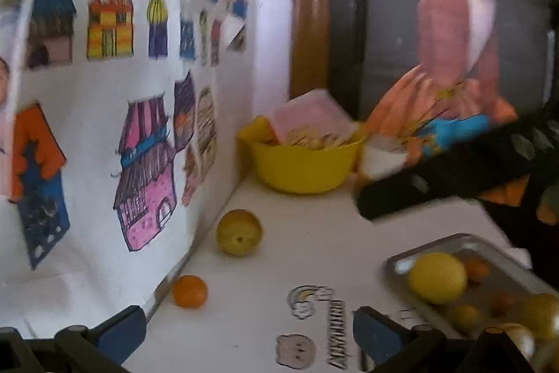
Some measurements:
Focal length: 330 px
Q: Would the NumPy slice img[:, :img.shape[1] // 2] include the yellow lemon-like fruit at (438, 277)?
A: No.
Q: If the image centre were the origin and the x-axis pointed left, would the yellow lemon-like fruit at (438, 277)'s x value be positive or negative?
A: Negative.
